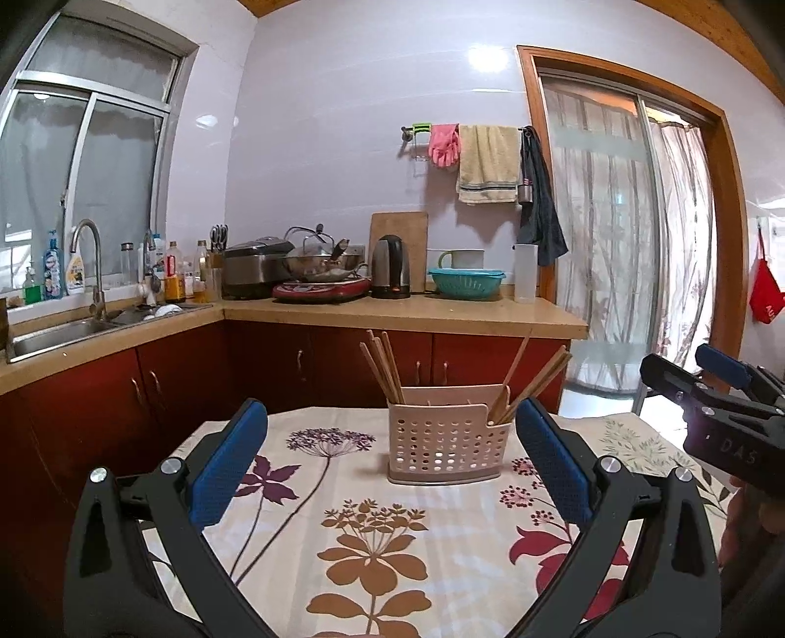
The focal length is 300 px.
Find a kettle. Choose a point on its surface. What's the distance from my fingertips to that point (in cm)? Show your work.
Where the fingertips would meet: at (391, 395), depth ≈ 13.1 cm
Kettle: at (391, 255), depth ≈ 105.1 cm
Ahead = object depth - fingertip depth = 105.1 - 13.1 = 92.0 cm
Right of the fingertips ≈ -0.3 cm
Down from the fingertips ≈ -24.9 cm
Distance = √(ahead² + right² + down²) = √(92.0² + (-0.3)² + (-24.9)²) = 95.3 cm
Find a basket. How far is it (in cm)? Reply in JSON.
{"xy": [442, 439], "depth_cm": 40.1}
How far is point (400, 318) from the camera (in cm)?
78.3
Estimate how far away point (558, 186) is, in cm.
126.5
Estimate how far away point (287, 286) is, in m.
1.03
